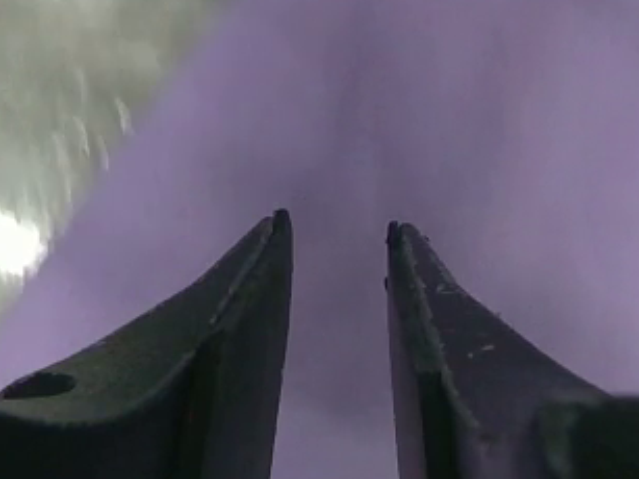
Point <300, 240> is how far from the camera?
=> 16.6 cm
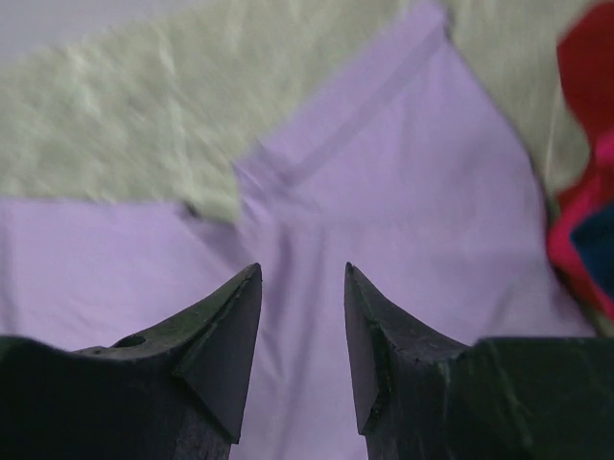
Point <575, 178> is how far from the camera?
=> 23.9 cm
